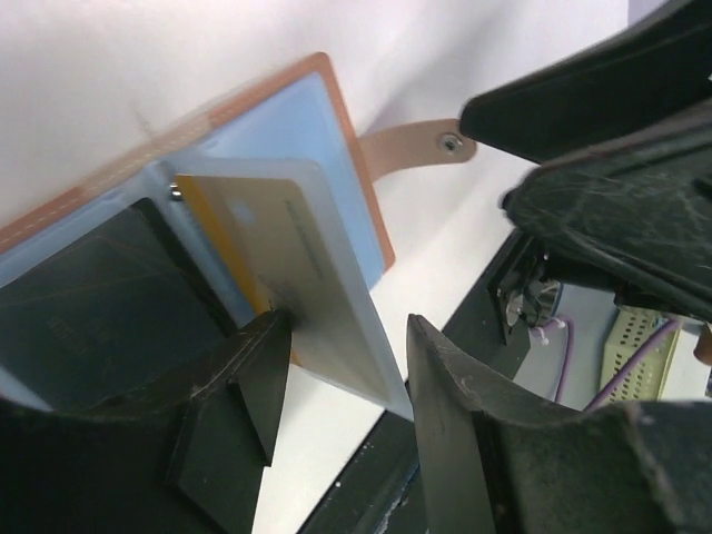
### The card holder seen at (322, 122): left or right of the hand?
left

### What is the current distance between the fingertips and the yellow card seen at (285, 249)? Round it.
3 centimeters

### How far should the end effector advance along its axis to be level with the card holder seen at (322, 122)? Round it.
7 centimeters

